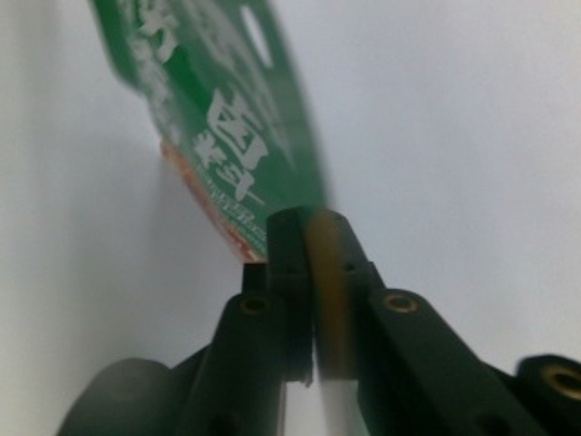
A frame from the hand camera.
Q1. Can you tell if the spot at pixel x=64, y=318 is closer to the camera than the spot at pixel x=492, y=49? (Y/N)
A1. Y

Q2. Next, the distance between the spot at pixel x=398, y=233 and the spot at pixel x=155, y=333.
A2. 6.7 inches

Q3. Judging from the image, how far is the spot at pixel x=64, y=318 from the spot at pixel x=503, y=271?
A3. 11.3 inches

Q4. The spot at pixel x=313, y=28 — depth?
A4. 11.3 inches

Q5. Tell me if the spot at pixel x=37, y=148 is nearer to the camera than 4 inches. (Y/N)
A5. N

